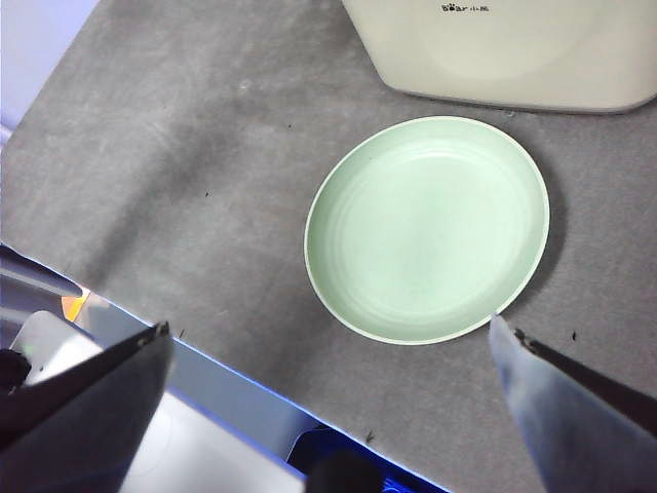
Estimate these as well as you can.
the plate seen at (426, 228)_width: 20 centimeters
shallower of the toaster seen at (513, 51) and the plate seen at (426, 228): the toaster
